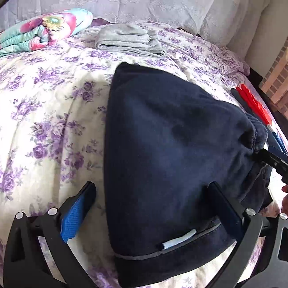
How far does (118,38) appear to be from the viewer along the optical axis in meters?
0.32

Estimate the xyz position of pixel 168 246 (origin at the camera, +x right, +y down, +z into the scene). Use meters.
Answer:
(0.015, 0.068, 0.071)

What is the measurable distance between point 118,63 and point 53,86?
166 mm

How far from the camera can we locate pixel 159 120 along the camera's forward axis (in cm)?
12.0

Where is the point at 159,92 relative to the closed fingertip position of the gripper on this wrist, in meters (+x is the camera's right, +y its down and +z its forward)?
(0.009, -0.090, 0.004)

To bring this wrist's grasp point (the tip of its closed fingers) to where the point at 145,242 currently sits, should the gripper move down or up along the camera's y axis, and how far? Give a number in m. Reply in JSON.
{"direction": "down", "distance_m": 0.026}

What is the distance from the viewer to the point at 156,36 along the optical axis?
0.36 metres

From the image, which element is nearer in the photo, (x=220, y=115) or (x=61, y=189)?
(x=61, y=189)

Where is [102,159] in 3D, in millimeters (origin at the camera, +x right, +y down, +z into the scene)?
(-41, 15, 129)

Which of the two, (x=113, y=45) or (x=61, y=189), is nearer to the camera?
(x=61, y=189)

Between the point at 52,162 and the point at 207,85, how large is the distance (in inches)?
16.94

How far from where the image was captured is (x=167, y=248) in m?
0.07

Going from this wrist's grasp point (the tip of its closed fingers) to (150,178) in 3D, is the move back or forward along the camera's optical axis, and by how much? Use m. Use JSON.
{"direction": "back", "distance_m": 0.041}

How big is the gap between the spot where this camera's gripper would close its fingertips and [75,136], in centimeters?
9.1

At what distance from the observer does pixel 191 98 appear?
141 mm

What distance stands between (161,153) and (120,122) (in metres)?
0.04

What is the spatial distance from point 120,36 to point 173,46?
314 mm

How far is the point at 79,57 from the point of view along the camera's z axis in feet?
0.85

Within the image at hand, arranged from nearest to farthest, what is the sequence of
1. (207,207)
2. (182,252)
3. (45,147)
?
(182,252)
(207,207)
(45,147)

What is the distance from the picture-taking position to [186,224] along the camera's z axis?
0.09 m

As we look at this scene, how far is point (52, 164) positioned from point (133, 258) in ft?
0.35

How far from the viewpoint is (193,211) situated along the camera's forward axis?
0.09m

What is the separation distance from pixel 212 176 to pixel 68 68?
30.8cm

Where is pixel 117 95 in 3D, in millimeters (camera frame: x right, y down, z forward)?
(-28, -49, 130)

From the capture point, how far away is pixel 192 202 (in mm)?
95

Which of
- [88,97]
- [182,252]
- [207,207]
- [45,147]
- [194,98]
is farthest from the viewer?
[88,97]
